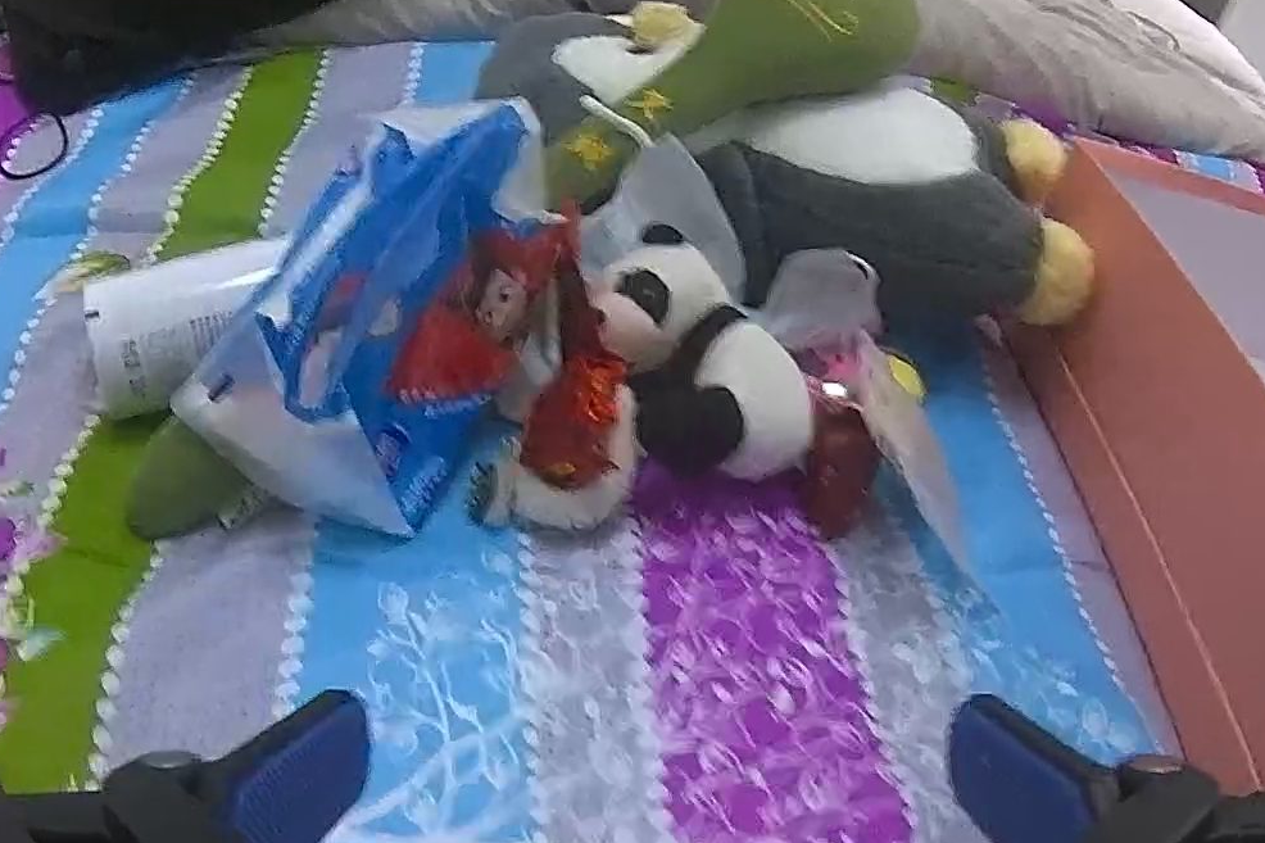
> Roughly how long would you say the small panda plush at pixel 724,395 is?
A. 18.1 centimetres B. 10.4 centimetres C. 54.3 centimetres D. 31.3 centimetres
B.
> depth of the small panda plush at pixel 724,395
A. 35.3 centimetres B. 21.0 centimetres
A.
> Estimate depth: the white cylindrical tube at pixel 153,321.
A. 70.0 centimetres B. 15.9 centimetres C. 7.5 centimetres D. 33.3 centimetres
D.
